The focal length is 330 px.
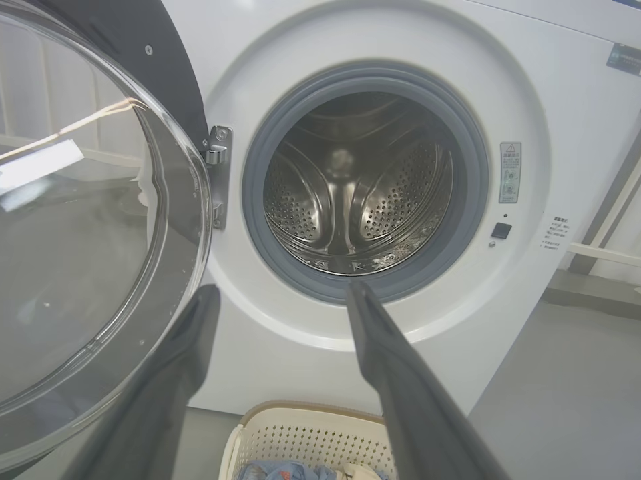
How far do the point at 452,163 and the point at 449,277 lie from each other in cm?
16.8

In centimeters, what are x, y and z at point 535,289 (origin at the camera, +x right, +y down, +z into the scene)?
(31.6, 7.4, 50.2)

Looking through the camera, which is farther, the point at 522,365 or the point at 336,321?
the point at 522,365

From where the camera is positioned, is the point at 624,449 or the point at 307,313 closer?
the point at 307,313

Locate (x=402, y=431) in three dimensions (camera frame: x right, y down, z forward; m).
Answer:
(0.016, 0.037, 0.062)

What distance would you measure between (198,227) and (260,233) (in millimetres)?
186

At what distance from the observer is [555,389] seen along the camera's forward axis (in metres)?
0.921

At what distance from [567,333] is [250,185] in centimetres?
133.9

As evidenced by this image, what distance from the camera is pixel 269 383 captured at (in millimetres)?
557

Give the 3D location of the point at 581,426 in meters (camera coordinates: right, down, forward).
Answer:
(0.641, 0.458, 0.805)

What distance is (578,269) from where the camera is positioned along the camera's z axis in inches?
65.83

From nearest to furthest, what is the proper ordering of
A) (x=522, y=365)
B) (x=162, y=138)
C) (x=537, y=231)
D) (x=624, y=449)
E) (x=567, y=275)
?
(x=162, y=138), (x=537, y=231), (x=624, y=449), (x=522, y=365), (x=567, y=275)

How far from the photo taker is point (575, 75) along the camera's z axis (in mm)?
395

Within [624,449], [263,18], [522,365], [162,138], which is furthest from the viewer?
[522,365]

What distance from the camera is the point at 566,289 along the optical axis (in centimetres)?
144.1

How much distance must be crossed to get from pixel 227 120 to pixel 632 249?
191.2 centimetres

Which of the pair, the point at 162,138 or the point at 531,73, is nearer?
the point at 162,138

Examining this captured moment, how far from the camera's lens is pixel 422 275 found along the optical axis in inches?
19.96

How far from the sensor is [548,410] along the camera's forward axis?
0.837 meters

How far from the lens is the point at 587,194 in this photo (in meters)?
0.448

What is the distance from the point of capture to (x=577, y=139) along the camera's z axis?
16.60 inches

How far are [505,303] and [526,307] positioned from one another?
0.036m

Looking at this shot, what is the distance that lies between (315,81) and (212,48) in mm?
123
